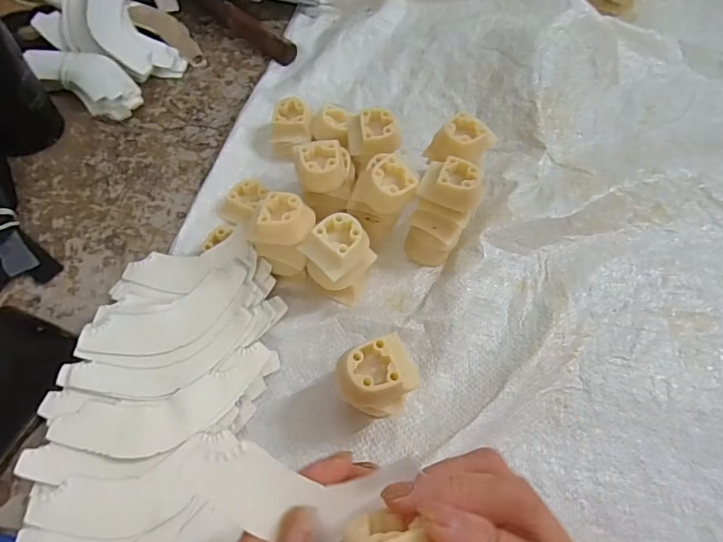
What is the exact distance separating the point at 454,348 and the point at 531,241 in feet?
0.41

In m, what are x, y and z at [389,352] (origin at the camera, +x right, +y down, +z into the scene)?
(0.017, 0.049, 0.270)

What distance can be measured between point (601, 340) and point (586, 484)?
0.357 ft

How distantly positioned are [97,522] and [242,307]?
5.90 inches

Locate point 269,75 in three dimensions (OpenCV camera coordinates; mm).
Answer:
(-96, -205, 469)

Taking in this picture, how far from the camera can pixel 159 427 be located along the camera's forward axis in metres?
0.29

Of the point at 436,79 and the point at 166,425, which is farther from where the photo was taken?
the point at 436,79

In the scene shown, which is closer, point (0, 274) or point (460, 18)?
point (0, 274)

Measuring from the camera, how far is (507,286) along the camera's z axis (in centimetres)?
36.7

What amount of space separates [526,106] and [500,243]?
153 mm

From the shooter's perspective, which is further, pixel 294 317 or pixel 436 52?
pixel 436 52

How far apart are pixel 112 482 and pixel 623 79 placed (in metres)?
0.62

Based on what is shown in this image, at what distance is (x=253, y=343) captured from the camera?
1.036 feet

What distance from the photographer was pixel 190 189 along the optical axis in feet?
1.31

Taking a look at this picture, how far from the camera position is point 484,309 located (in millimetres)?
353

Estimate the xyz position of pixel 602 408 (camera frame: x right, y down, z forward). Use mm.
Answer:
(174, 99, 324)

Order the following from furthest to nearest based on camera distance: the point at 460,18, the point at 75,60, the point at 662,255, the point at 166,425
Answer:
the point at 460,18
the point at 75,60
the point at 662,255
the point at 166,425

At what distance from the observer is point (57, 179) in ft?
1.30

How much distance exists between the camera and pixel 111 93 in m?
0.42

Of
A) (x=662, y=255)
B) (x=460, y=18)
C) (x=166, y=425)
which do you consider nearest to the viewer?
(x=166, y=425)

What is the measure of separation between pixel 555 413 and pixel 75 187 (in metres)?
0.43

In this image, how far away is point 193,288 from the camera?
0.33 m

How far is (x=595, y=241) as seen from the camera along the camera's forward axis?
15.69 inches
